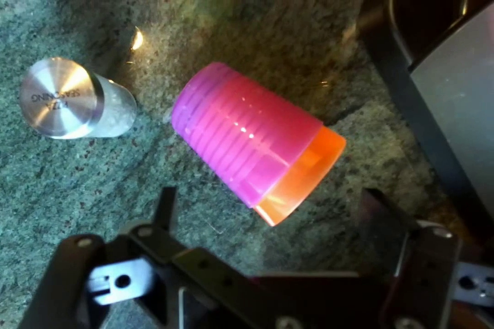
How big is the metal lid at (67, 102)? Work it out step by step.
True size: about 4.6 cm
Endpoints: (23, 80), (99, 118)
Size in the image = sqrt((99 - 23)^2 + (118 - 80)^2) = 85 px
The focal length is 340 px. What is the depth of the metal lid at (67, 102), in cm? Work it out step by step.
Distance = focal length * true size / size in the image = 340 * 4.6 / 85 = 18.4 cm
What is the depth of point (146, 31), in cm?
26.8
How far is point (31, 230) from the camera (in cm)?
28.8
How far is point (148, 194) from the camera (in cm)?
27.9
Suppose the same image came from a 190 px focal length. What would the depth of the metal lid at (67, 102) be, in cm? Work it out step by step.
Distance = focal length * true size / size in the image = 190 * 4.6 / 85 = 10.3 cm
